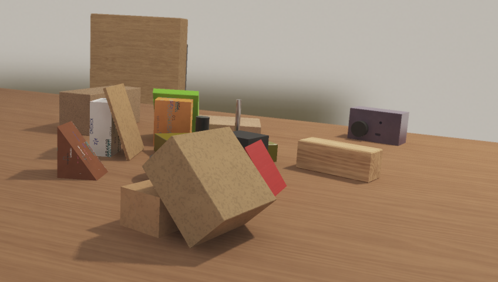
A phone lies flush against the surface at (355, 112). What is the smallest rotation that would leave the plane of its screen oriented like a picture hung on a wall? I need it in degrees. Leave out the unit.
0
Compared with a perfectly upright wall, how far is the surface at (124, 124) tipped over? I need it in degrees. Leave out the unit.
20
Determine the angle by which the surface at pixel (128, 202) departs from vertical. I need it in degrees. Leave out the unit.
0
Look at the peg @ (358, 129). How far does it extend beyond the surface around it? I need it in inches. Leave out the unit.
0.6
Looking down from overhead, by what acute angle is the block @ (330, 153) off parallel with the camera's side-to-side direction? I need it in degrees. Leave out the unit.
35
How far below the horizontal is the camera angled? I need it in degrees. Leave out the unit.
10
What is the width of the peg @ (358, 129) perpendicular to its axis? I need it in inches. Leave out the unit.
1.2
